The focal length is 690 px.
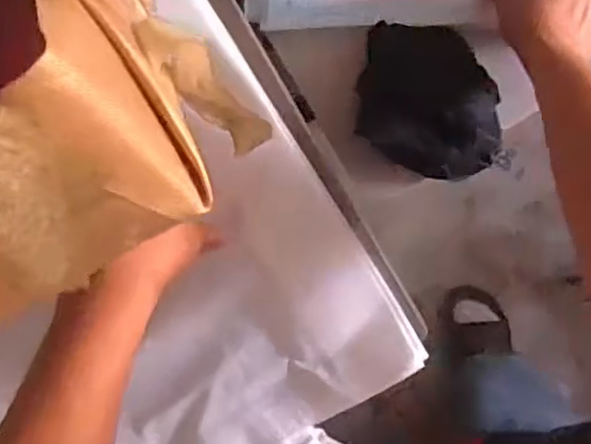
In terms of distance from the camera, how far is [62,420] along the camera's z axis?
35.3 centimetres

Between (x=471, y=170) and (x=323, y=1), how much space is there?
20.2 cm

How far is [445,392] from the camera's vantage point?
4.114 feet

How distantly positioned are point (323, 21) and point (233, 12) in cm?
12.7

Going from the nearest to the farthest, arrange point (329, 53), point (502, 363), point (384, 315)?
point (384, 315)
point (329, 53)
point (502, 363)

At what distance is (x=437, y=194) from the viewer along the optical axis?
1319 mm

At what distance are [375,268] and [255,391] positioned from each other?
12.5cm

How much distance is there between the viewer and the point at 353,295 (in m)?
0.495

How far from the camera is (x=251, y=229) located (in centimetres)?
51.5

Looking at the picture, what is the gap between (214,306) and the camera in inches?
20.20

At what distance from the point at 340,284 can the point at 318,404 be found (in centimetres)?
8.8

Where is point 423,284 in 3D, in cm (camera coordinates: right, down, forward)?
(25.1, 12.2, 134.2)

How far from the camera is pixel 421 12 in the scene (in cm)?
59.5

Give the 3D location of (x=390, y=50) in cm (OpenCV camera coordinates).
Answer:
(8.1, -14.7, 57.6)

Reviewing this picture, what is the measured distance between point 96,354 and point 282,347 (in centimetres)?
16.8

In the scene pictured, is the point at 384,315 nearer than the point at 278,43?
Yes

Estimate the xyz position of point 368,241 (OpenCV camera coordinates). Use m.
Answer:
(0.053, 0.014, 0.496)

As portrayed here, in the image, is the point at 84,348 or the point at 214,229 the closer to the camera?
the point at 84,348

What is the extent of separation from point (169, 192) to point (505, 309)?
122.5 cm

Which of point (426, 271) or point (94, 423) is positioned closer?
point (94, 423)

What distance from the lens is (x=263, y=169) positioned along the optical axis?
0.512m

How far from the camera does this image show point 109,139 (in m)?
0.114

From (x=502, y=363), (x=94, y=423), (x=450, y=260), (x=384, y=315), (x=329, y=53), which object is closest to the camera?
(x=94, y=423)
